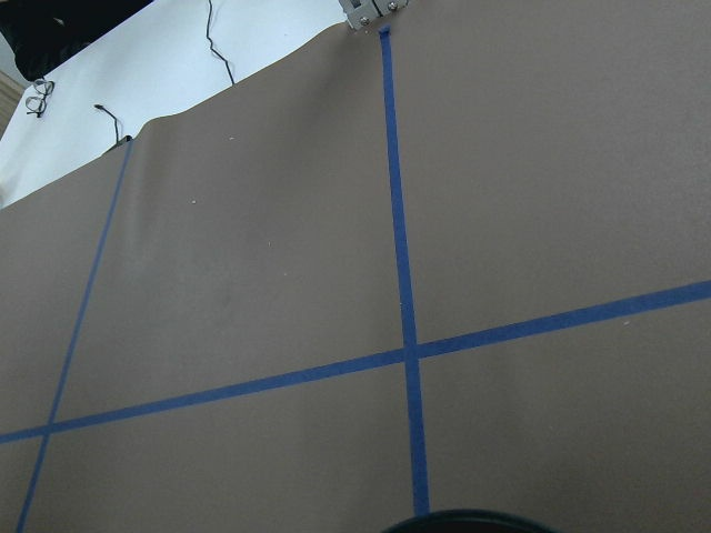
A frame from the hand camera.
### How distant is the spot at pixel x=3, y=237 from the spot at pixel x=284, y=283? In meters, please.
About 0.611 meters apart.

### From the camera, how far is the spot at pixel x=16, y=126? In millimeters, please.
Estimated at 1183 millimeters.

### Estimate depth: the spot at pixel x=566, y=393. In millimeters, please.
Roughly 291 millimeters.

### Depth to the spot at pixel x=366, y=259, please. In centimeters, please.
It's roughly 40.9 centimeters from the lens.

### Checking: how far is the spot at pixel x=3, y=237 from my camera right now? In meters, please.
The camera is 0.802 meters from the spot at pixel x=3, y=237.

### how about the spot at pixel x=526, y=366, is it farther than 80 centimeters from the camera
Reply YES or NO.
NO

